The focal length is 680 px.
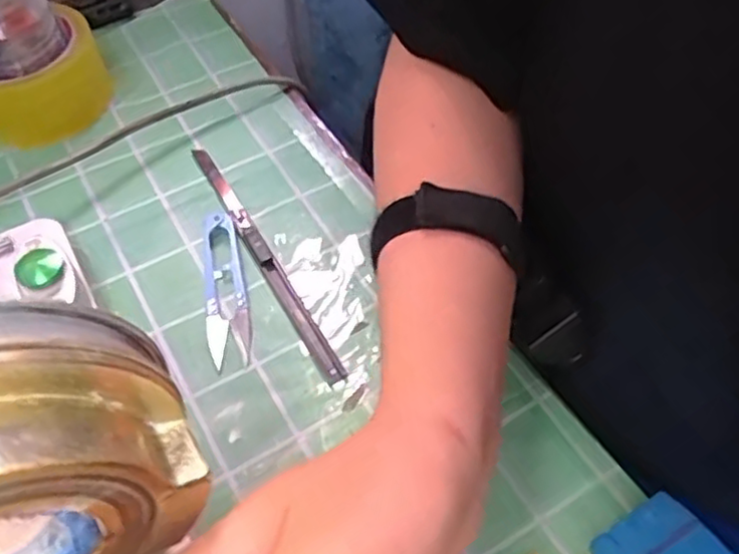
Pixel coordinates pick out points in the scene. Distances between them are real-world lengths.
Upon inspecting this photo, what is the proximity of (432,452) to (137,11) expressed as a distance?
474 millimetres

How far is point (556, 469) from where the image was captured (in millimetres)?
333

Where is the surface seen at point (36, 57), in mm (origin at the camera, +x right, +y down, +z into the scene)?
(-212, -140, 435)

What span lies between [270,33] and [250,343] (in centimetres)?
53.0

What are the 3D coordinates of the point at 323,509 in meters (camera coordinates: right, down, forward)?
(-0.013, 0.066, 0.194)

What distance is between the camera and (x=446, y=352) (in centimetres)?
24.9

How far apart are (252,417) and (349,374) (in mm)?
55

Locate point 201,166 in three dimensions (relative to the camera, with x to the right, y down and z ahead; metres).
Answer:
(-0.111, -0.073, 0.451)

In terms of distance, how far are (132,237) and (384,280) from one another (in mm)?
192

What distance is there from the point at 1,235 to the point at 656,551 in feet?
1.231

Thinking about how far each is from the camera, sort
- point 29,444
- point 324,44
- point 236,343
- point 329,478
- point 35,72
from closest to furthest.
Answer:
point 29,444, point 329,478, point 236,343, point 35,72, point 324,44

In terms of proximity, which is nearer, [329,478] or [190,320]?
[329,478]

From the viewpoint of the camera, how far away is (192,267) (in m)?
0.407

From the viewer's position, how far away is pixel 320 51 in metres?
0.758

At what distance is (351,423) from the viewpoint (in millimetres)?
348

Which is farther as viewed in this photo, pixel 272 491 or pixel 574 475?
pixel 574 475

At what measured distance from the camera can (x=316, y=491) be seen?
20.0 centimetres

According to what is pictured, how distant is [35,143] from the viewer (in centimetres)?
46.5

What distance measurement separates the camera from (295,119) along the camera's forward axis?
480 mm

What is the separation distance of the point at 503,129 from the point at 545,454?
0.535 ft

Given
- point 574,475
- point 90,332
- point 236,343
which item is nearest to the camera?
point 90,332

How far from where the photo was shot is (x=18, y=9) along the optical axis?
0.414m

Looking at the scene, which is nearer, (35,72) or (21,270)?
(21,270)
